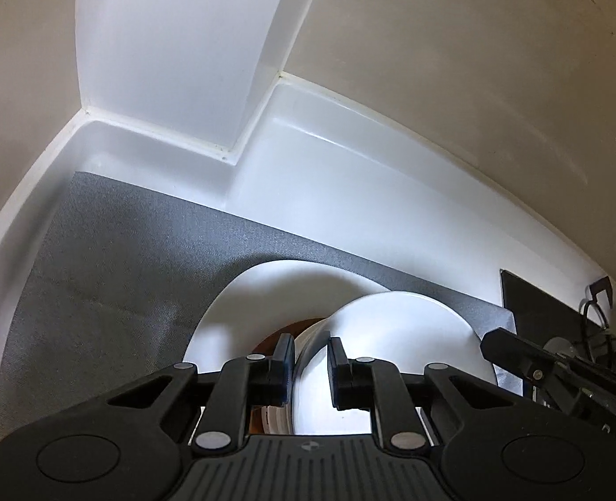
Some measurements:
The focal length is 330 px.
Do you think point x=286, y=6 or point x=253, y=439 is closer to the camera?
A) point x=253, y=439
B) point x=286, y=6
A)

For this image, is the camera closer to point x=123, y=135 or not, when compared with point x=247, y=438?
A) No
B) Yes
A)

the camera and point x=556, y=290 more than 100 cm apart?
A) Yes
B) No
B)

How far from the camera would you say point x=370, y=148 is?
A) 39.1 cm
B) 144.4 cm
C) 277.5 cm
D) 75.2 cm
A)

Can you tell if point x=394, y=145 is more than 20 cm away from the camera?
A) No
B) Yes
B)

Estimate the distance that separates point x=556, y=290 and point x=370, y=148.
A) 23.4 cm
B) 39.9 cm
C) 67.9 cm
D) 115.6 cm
B)

